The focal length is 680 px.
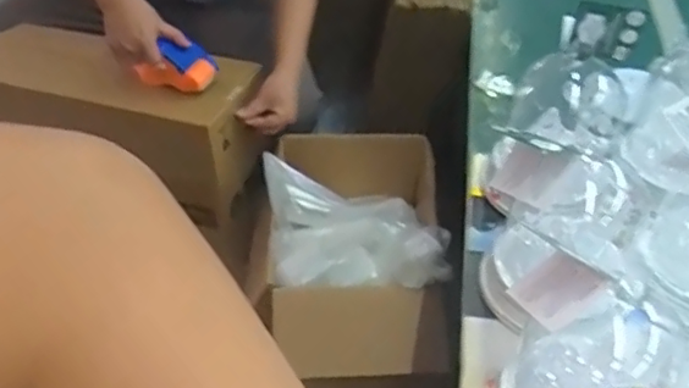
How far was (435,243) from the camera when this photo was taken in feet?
3.38

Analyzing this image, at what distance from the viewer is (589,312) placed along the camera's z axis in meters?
0.52

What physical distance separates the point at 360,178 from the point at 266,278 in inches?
14.27

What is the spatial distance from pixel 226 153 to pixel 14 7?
2.194ft

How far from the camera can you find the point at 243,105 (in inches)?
48.24

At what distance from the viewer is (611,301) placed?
1.707ft

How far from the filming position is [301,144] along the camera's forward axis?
4.419 feet

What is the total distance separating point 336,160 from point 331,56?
60.3 cm

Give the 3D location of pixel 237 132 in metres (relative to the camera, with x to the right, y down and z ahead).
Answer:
(-0.194, -0.112, 1.235)

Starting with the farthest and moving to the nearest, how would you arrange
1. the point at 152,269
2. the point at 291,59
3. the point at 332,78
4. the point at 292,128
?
1. the point at 332,78
2. the point at 292,128
3. the point at 291,59
4. the point at 152,269

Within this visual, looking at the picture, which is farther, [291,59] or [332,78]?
[332,78]

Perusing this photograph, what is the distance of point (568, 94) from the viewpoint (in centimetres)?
77.7

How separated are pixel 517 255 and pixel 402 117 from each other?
860 mm

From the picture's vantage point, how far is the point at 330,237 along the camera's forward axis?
1156 mm

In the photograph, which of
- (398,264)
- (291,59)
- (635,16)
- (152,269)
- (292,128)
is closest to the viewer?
(152,269)

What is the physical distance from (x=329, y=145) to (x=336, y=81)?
24.08 inches

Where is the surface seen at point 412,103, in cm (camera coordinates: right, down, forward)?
(15.6, -20.9, 156.2)

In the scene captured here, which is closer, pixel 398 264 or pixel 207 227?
pixel 398 264

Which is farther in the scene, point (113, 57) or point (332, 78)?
point (332, 78)

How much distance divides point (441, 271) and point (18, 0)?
111.6cm

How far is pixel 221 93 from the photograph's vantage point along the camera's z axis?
1.22 meters

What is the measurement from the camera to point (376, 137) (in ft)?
4.37

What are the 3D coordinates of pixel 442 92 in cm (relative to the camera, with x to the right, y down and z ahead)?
(22.7, -23.5, 157.0)
